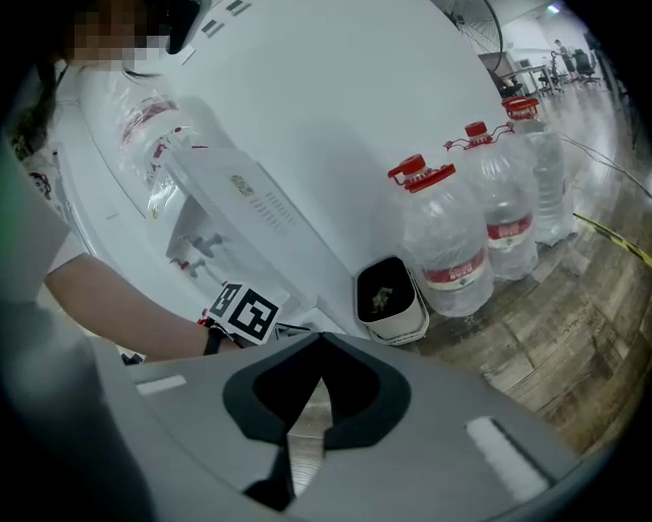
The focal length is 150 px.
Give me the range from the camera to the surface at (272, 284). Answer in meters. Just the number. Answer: 0.347
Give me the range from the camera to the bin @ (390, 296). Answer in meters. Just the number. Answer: 0.506
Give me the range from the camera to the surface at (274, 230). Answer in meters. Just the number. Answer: 0.349
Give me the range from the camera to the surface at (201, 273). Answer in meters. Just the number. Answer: 0.357
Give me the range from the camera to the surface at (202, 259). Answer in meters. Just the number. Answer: 0.336
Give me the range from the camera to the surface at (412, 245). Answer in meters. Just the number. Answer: 0.334
